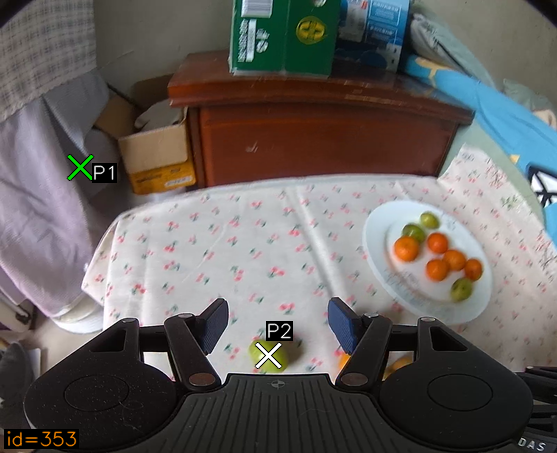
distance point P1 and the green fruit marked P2 Around 40.0 cm, point to point.
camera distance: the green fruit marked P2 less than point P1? Yes
